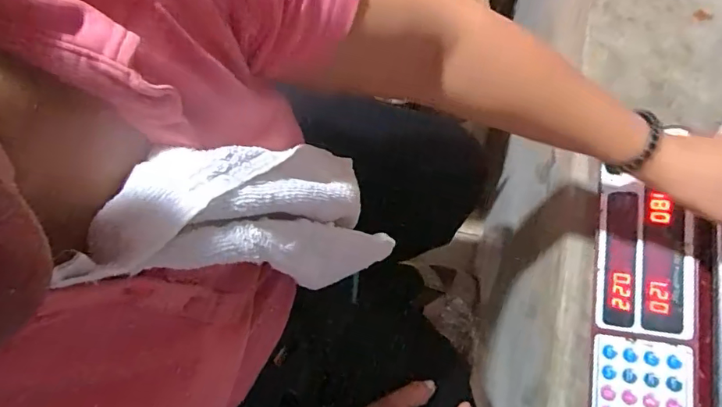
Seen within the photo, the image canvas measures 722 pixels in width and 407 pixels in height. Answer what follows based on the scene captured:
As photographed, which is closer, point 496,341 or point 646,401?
point 646,401

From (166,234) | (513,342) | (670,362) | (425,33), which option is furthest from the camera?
(513,342)

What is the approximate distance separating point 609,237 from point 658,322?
91mm

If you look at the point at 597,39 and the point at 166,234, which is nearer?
the point at 166,234

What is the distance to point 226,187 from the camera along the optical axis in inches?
8.28

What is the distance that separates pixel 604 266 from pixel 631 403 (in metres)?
0.130

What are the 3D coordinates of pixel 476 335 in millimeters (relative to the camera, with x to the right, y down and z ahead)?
(196, 224, 843)

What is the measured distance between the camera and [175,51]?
210 mm

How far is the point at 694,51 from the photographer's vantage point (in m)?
0.591

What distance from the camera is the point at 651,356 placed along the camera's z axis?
0.460 m

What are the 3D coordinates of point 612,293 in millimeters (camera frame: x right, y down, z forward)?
(254, 91, 498)

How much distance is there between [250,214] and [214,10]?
3.56 inches

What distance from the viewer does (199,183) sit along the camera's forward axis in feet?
0.665

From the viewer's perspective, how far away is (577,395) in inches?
19.93

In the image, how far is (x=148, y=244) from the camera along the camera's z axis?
0.192m

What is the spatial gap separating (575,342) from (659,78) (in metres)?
0.331

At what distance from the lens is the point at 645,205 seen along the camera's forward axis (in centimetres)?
49.7

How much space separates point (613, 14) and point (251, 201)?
1.910 ft

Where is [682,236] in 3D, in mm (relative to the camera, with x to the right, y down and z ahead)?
(307, 31, 469)

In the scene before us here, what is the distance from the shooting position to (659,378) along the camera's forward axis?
45.3cm

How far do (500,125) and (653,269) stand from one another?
0.230 m

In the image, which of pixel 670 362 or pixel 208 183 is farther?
pixel 670 362

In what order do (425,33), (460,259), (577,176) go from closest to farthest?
(425,33) < (577,176) < (460,259)
